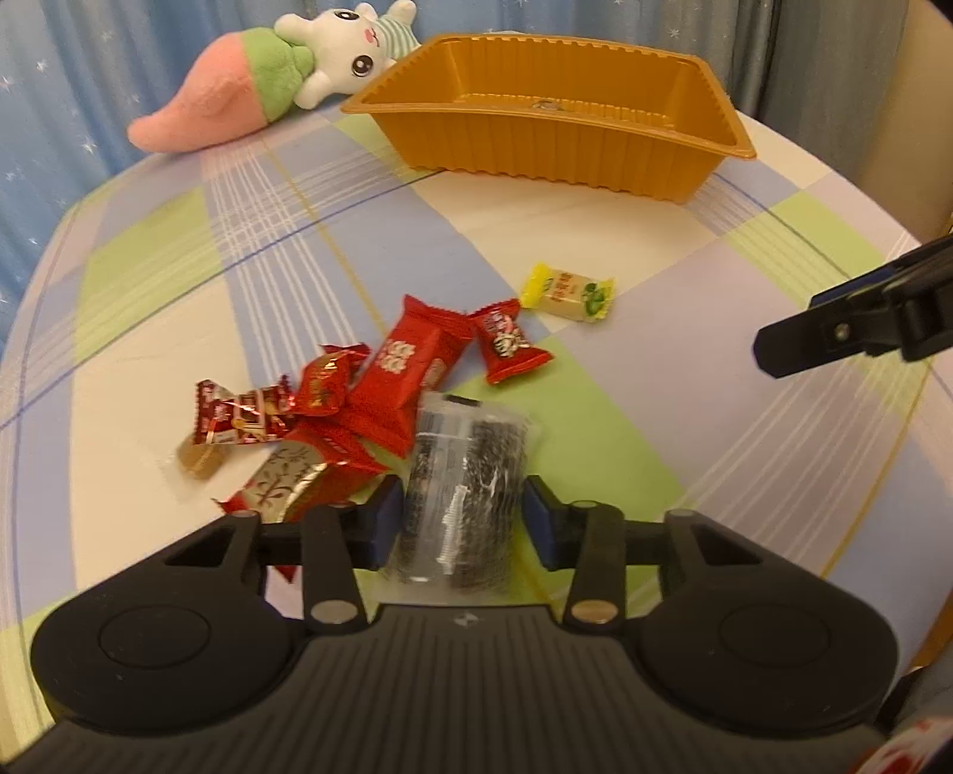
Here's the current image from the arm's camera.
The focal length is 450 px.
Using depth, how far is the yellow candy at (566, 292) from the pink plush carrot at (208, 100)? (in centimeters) 40.6
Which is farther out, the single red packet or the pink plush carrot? pink plush carrot
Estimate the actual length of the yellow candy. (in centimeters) 4.6
